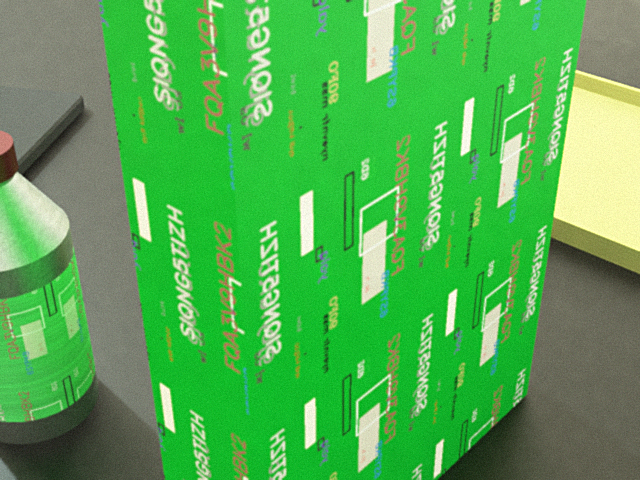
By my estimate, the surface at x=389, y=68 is thirty-one centimetres from the camera.
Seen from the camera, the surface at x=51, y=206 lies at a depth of forty-five centimetres.
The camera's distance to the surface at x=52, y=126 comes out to seventy-four centimetres.
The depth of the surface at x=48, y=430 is forty-eight centimetres.
